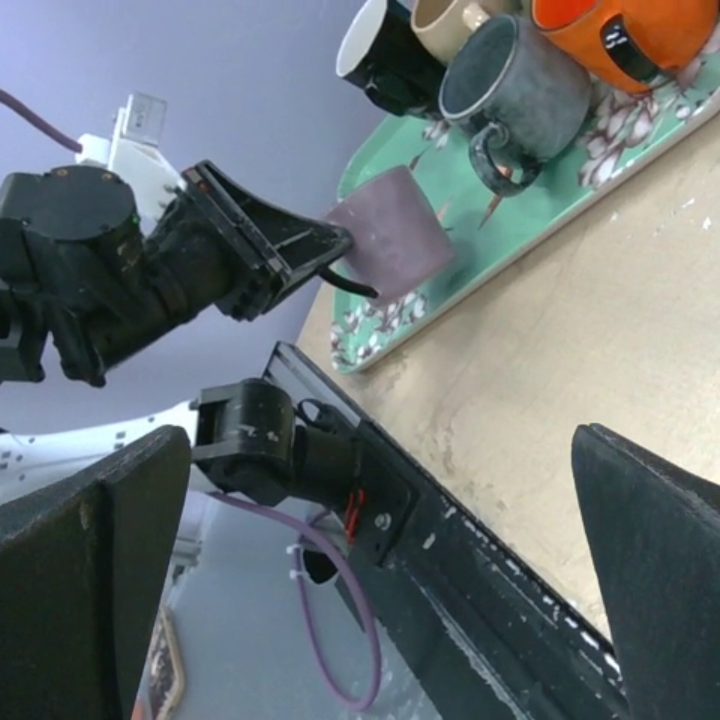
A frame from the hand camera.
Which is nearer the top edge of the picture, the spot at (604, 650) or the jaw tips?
The jaw tips are nearer the top of the picture than the spot at (604, 650).

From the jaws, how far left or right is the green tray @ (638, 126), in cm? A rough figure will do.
For the green tray @ (638, 126): 17 centimeters to the right.

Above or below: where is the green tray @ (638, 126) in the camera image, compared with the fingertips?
The green tray @ (638, 126) appears above the fingertips in the camera image.

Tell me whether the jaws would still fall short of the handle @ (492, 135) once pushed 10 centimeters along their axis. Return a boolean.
True

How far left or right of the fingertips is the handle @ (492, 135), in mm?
Looks like 75 millimeters to the right.

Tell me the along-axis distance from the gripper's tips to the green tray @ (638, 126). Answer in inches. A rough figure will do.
13 inches ahead.

